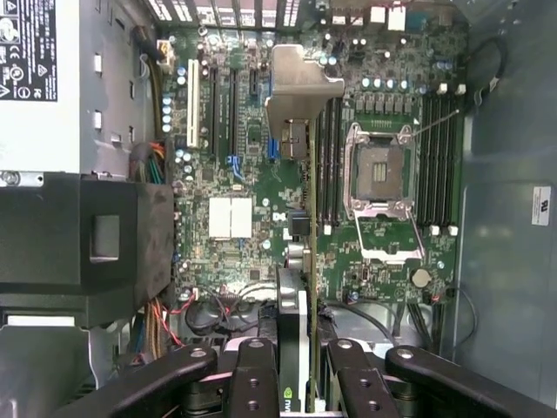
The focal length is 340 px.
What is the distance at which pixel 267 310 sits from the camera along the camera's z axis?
146mm

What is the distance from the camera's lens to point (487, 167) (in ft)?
1.090

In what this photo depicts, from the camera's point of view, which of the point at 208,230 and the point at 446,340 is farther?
the point at 446,340

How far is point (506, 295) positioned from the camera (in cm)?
29.6

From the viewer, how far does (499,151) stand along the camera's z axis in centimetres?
31.6

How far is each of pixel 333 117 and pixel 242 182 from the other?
11.8 cm

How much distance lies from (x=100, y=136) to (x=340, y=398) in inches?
9.19

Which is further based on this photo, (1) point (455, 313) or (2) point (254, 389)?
(1) point (455, 313)

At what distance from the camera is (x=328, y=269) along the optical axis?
1.224 feet

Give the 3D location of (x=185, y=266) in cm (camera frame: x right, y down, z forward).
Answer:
(-9.6, 5.5, 35.7)

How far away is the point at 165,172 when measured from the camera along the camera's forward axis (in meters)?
0.337

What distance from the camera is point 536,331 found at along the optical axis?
260mm

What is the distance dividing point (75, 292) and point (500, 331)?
1.133ft

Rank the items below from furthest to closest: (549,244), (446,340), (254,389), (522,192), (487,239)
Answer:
(446,340), (487,239), (522,192), (549,244), (254,389)

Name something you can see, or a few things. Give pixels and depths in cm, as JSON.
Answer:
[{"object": "gpu", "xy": [293, 304], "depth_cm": 13.3}, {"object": "CPU socket", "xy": [381, 179], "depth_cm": 36.8}, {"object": "motherboard", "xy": [235, 173], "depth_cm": 34.8}]

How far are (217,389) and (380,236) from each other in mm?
308

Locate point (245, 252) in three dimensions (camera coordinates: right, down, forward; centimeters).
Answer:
(-3.4, 4.3, 36.7)

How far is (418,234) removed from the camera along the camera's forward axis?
1.208ft
